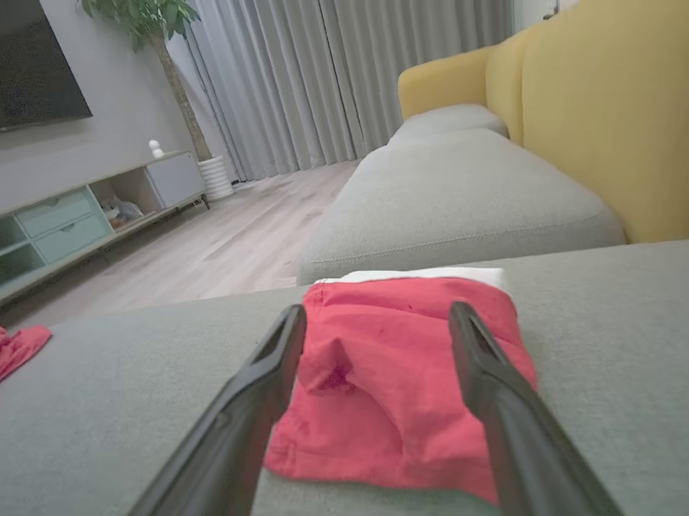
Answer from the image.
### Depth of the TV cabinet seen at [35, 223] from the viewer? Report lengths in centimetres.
Maybe 188.6 cm.

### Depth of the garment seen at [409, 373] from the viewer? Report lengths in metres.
Depth: 0.183 m.

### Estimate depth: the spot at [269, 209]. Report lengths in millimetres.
About 2601 mm.

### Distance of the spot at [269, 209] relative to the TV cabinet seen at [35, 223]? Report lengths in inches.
About 50.0 in.

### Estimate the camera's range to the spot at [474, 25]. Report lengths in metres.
It's roughly 3.031 m from the lens.

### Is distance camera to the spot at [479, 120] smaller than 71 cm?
No.

